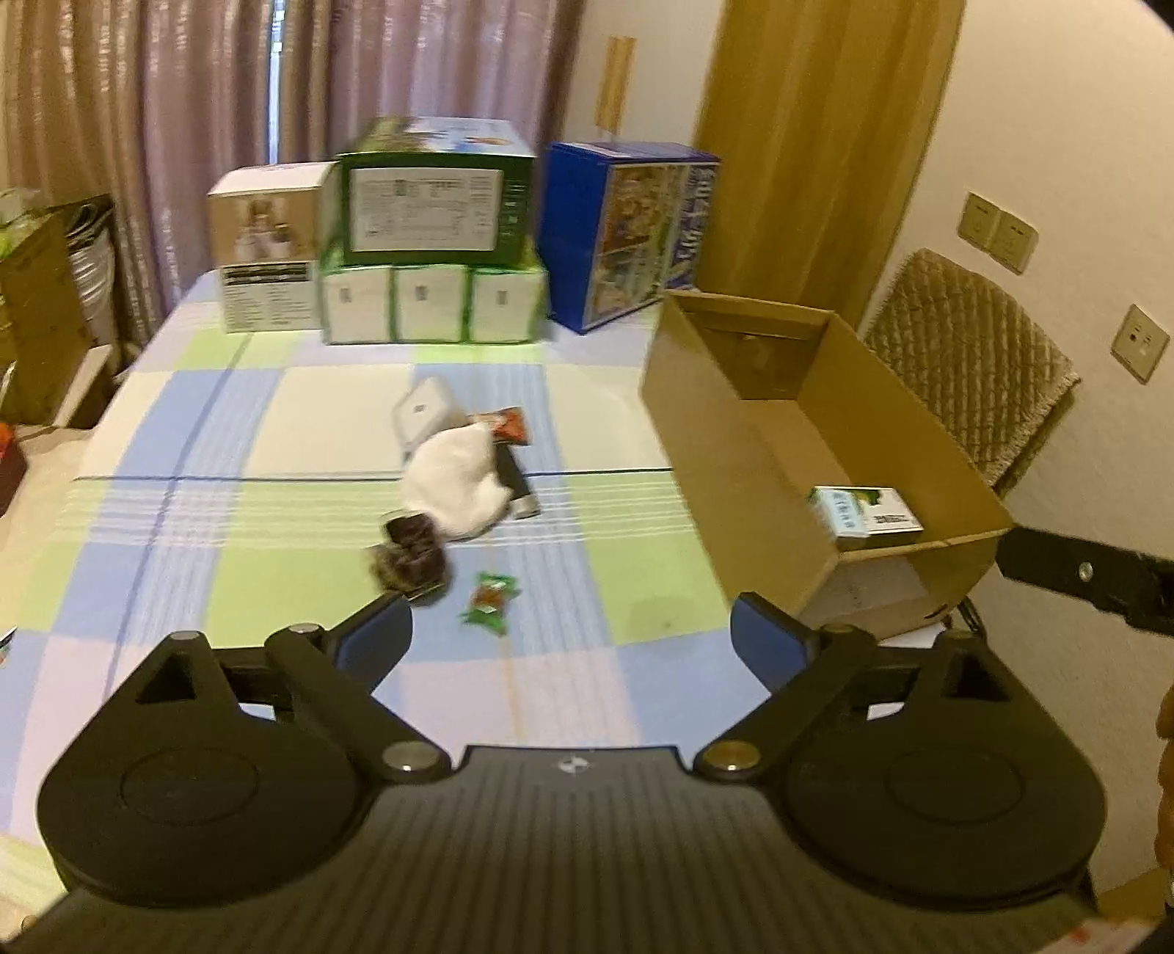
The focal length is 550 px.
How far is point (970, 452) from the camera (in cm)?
73.6
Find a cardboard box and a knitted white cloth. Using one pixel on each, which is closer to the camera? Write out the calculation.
Cardboard box: at (768, 402), depth ≈ 63.2 cm
Knitted white cloth: at (450, 481), depth ≈ 41.6 cm
Depths: 41.6 < 63.2
Closer: knitted white cloth
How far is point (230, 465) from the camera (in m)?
0.43
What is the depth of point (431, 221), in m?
0.52
